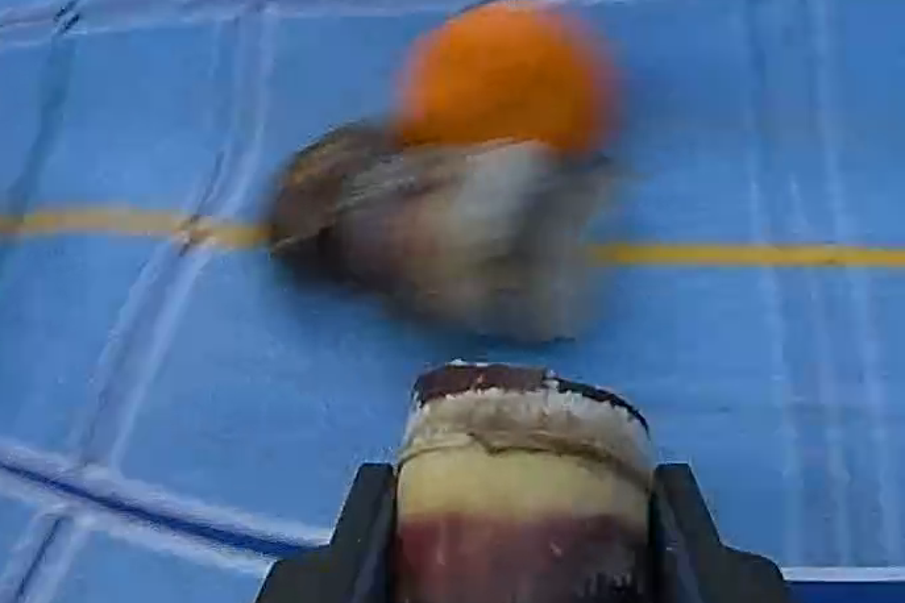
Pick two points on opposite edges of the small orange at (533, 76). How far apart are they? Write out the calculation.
Physical span ≈ 4.9 cm
Edges: (405, 67), (611, 82)
Span in pixels = √((611 - 405)² + (82 - 67)²) = 207 px
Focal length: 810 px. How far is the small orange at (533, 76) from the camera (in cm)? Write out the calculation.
Depth = focal length × physical span / span in pixels = 810 × 4.9 / 207 = 19.2 cm
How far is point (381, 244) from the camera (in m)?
0.157
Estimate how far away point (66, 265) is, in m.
0.208
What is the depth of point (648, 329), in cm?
16.8
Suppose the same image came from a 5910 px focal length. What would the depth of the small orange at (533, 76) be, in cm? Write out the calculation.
Depth = focal length × physical span / span in pixels = 5910 × 4.9 / 207 = 139.9 cm
